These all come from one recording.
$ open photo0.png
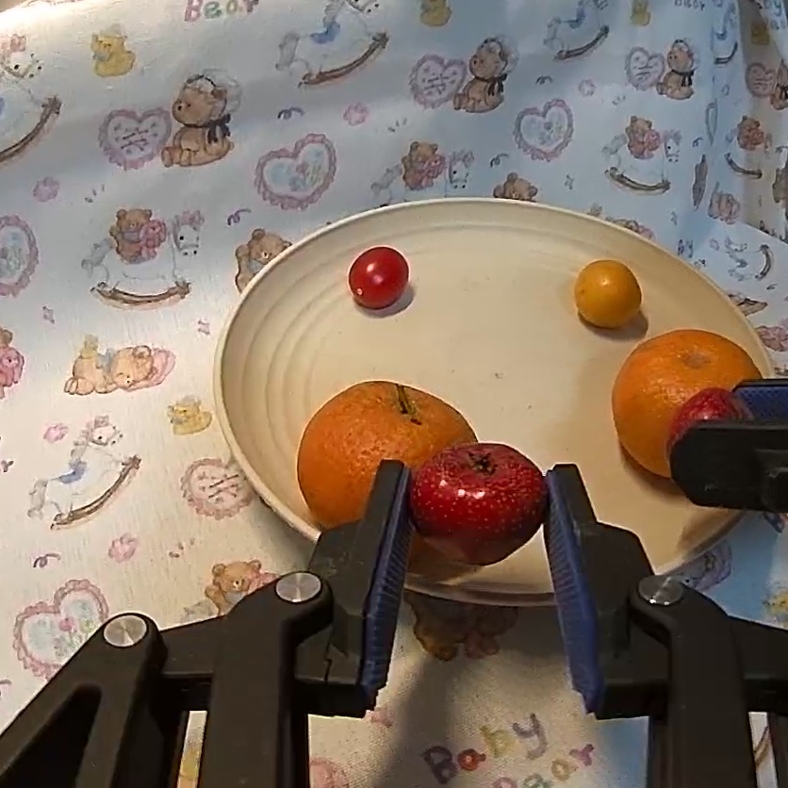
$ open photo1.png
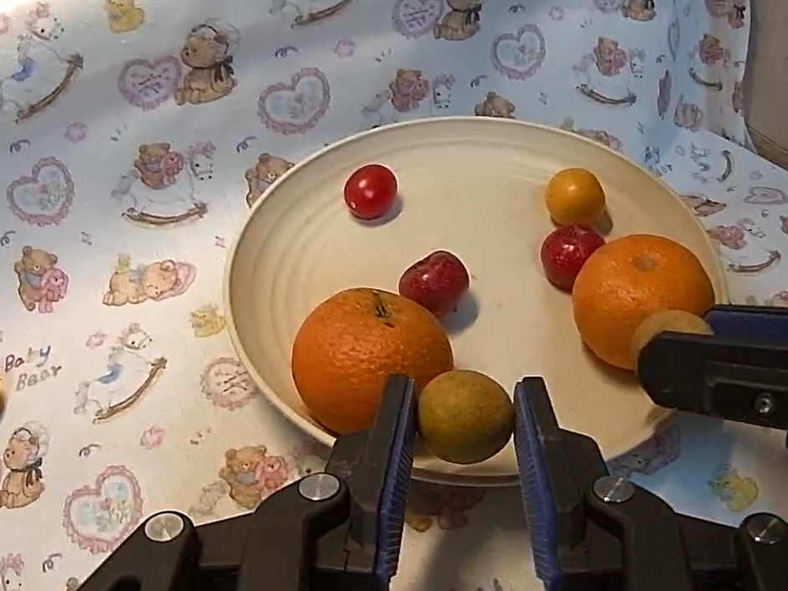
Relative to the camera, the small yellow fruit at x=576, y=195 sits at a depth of 0.221 m.
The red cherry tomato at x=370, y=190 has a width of 0.025 m.
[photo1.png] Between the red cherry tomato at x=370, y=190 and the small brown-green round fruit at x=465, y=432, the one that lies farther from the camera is the red cherry tomato.
